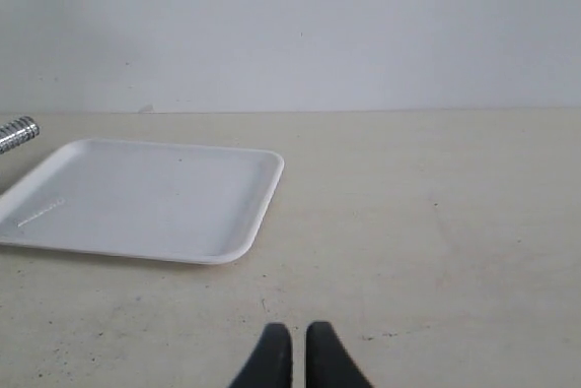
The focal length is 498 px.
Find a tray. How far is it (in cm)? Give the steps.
Location: (143, 193)
Endpoints: (4, 190), (266, 209)
Size in pixels = √((266 - 4)² + (209 - 190)²) = 263 px
Physical size ≈ 26.4 cm
Distance = focal length × physical size / size in pixels = 498 × 26.4 / 263 = 50.0 cm
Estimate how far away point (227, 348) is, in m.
0.341
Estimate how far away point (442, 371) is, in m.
0.324
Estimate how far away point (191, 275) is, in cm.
40.5
